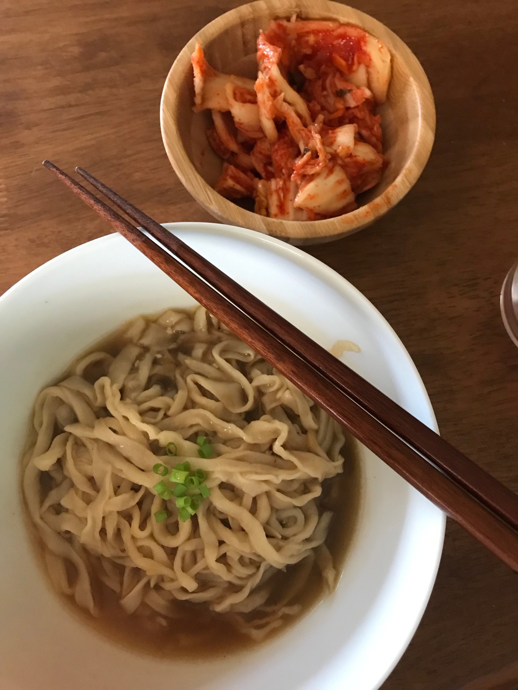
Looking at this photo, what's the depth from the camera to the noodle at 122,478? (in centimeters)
25.1 centimeters
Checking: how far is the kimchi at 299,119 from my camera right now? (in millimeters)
261 millimeters
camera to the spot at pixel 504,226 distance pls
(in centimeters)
27.8 centimeters
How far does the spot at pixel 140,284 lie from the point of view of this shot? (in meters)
0.245 meters
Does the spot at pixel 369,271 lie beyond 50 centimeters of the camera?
No
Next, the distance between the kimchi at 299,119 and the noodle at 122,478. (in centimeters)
16.2 centimeters
